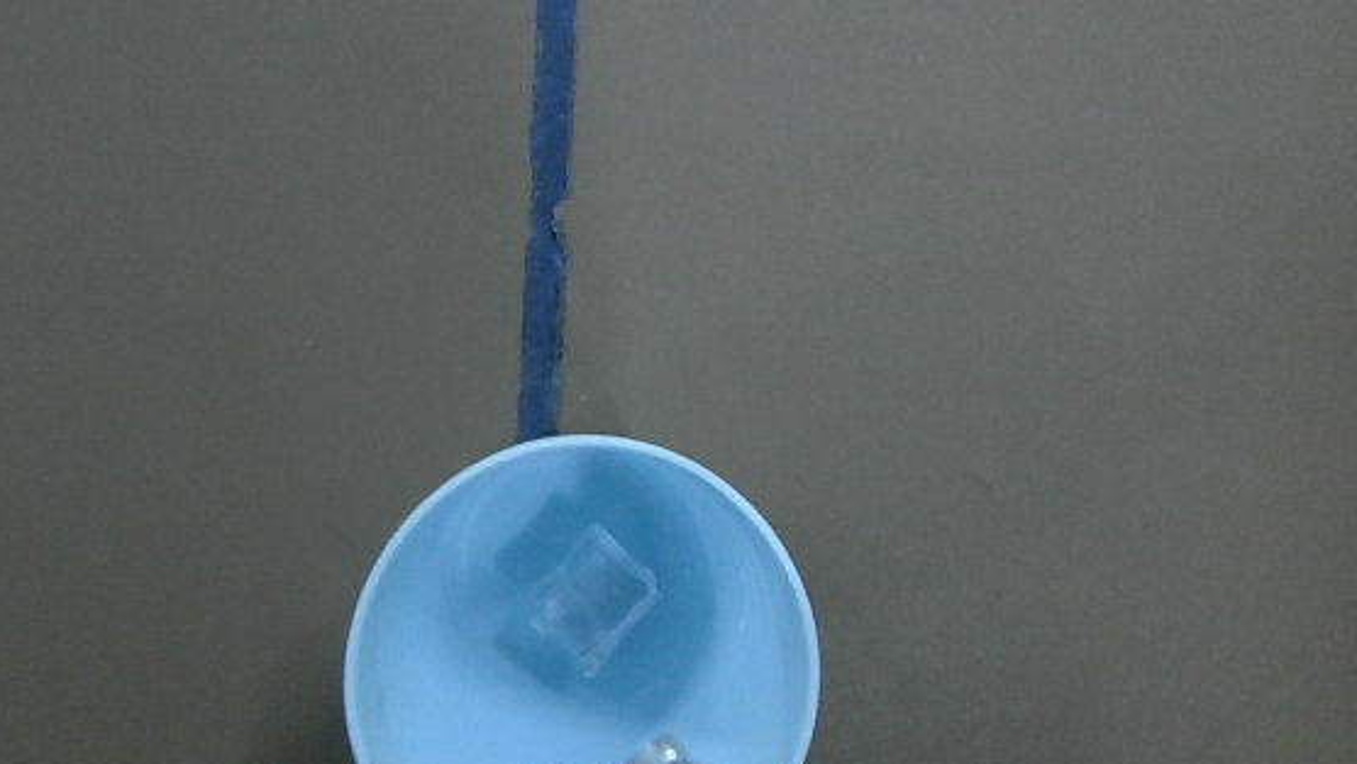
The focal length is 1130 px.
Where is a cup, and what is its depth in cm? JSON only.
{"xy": [589, 611], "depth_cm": 25.3}
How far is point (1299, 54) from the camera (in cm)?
28.1
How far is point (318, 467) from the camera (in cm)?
26.3
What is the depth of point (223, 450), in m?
0.26
